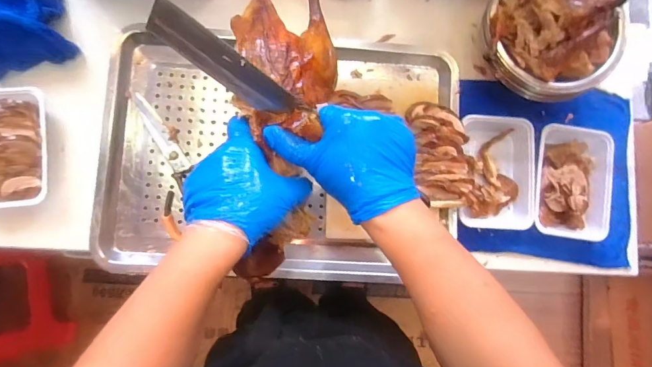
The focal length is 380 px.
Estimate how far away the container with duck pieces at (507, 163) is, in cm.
57.4
